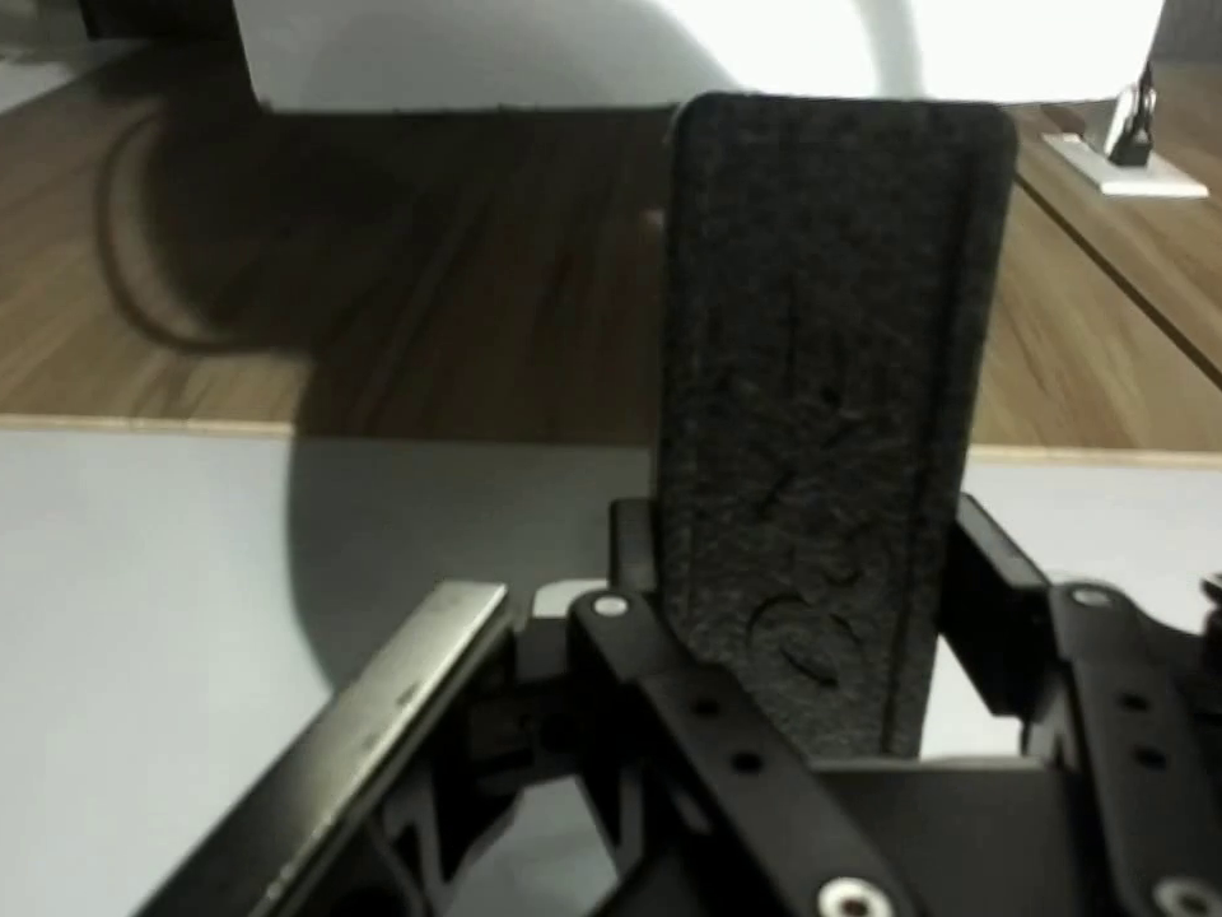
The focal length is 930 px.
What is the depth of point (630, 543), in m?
0.143
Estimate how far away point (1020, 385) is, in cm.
47.7
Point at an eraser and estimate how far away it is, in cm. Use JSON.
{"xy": [840, 254], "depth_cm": 14.2}
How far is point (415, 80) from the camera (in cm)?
31.4
